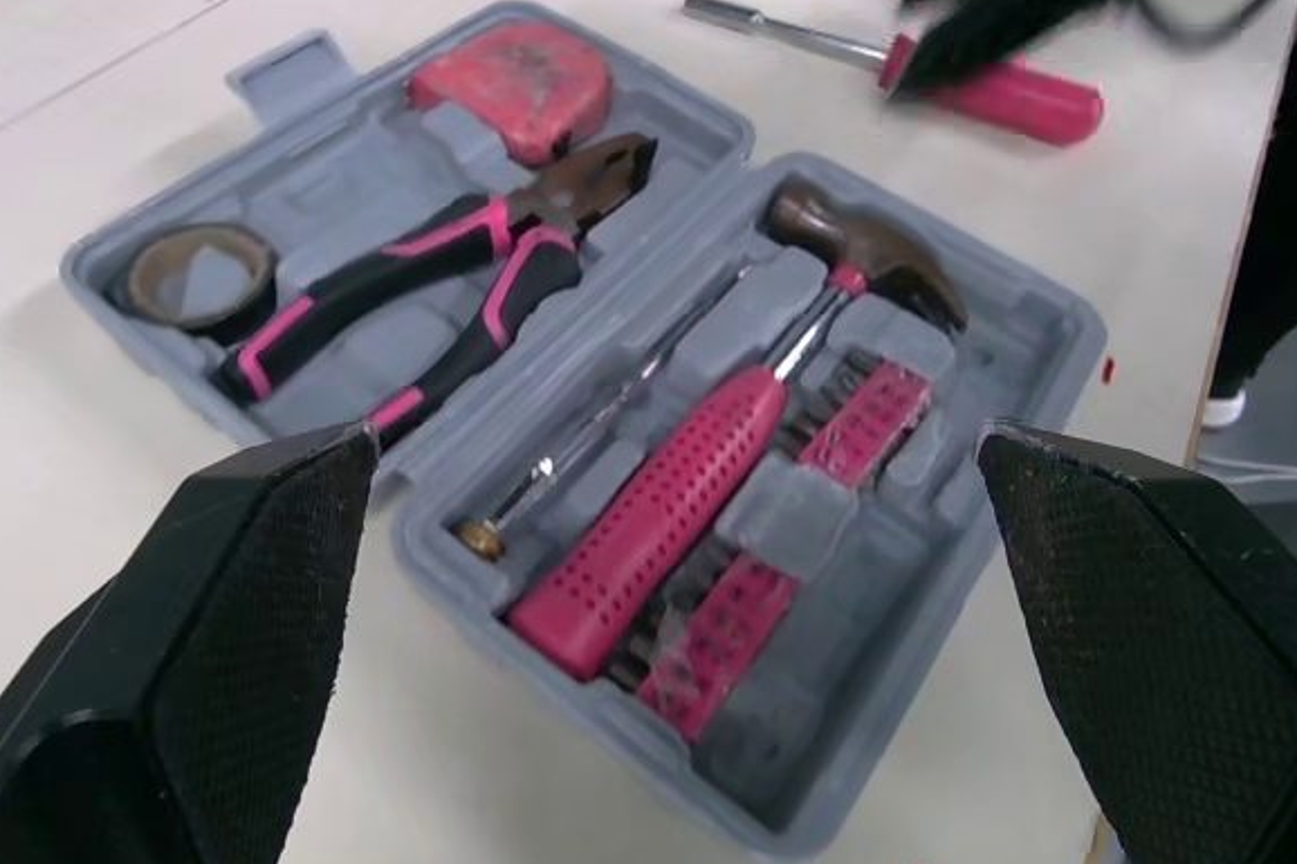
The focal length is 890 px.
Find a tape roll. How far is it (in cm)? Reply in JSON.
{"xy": [203, 279], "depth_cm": 25.7}
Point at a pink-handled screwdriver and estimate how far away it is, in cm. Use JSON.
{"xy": [1055, 111], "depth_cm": 34.2}
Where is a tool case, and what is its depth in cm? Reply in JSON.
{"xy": [348, 167], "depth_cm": 29.3}
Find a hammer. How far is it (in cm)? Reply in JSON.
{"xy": [582, 609], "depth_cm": 20.2}
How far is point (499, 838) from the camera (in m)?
0.188
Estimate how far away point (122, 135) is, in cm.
30.1
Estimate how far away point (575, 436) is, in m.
0.236
